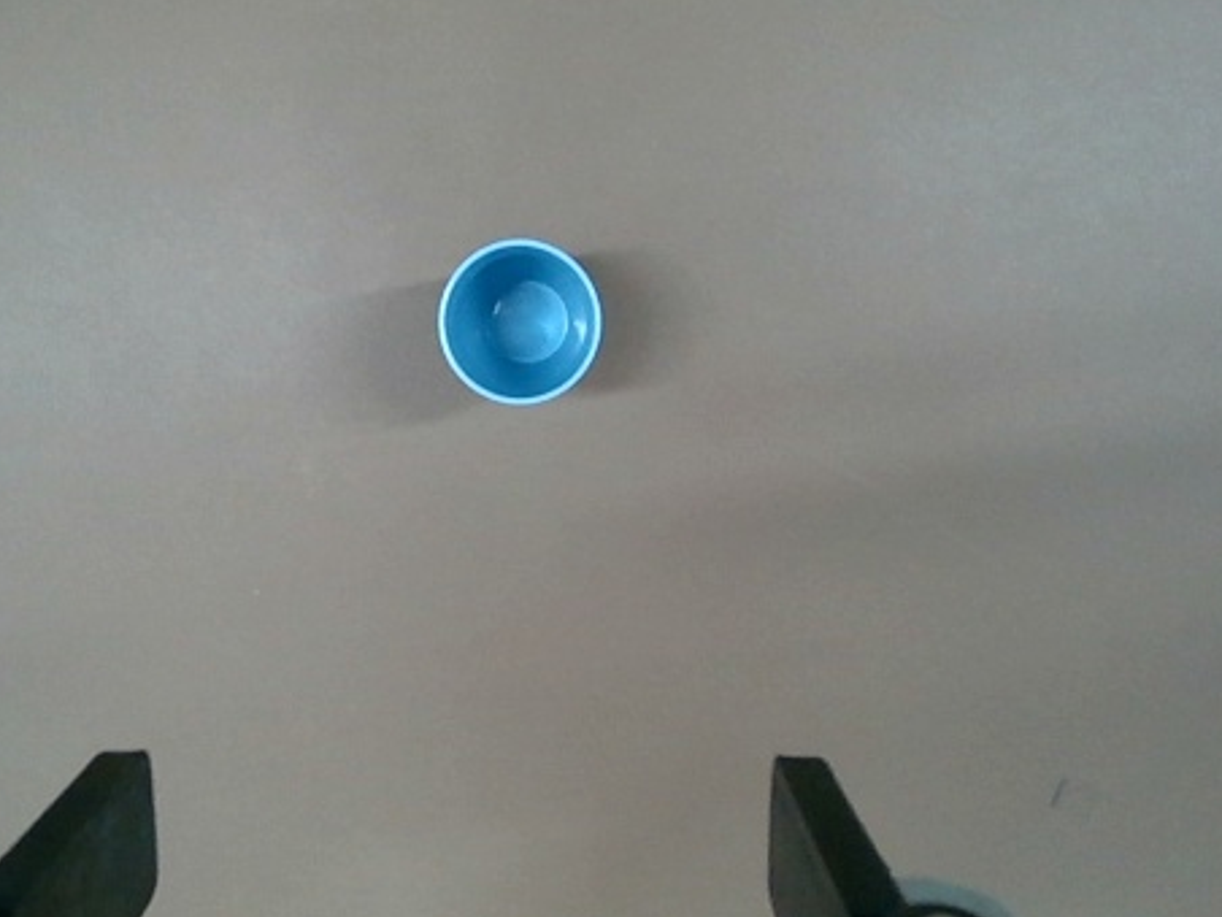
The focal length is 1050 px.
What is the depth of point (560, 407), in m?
0.61
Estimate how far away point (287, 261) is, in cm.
60.6
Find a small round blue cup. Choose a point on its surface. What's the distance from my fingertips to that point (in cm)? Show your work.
Where the fingertips would meet: pixel (461, 819), depth ≈ 16.4 cm
Small round blue cup: pixel (523, 315), depth ≈ 59.8 cm
Forward = object depth - fingertip depth = 59.8 - 16.4 = 43.4 cm
Right of the fingertips ≈ 0.8 cm
Down from the fingertips ≈ -12.4 cm
Total distance = √(forward² + right² + down²) = √(43.4² + 0.8² + (-12.4)²) = 45.1 cm
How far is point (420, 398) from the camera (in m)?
0.61
